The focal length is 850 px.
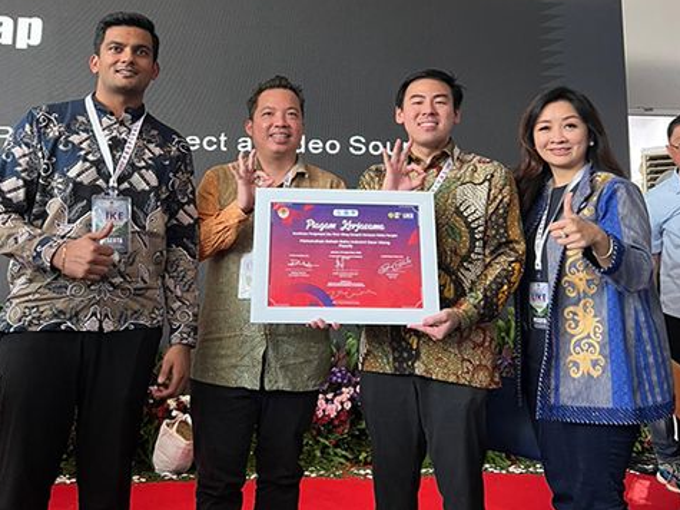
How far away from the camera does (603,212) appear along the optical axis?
86.5 inches

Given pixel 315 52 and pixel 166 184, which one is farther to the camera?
pixel 315 52

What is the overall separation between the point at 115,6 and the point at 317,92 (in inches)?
48.2

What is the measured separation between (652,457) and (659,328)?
9.02 ft

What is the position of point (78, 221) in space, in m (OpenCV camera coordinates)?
(-0.66, -0.09, 2.14)

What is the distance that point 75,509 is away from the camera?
3695mm

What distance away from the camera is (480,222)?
7.61ft

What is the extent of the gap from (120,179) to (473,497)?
1.27 meters

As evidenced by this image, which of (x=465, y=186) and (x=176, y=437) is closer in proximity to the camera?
(x=465, y=186)

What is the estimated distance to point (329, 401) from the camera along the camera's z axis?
4.67 m

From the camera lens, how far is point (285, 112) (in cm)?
252

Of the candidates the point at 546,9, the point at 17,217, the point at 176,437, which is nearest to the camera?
the point at 17,217

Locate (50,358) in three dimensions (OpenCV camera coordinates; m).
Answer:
(-0.73, 0.26, 2.13)

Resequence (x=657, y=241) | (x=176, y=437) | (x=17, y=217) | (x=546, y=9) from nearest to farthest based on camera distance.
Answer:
(x=17, y=217) < (x=657, y=241) < (x=176, y=437) < (x=546, y=9)

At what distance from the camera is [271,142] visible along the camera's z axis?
2.52 meters

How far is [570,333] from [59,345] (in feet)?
4.26

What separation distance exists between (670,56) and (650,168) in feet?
2.84

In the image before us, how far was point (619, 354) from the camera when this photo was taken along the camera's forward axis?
2.13 meters

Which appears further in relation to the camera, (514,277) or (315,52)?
(315,52)

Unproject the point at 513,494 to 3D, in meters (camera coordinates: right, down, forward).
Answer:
(0.83, 1.14, 4.06)

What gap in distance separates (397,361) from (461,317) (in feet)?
0.80

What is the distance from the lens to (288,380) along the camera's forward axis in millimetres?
2448

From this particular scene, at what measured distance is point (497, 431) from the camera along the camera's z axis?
2.46 metres
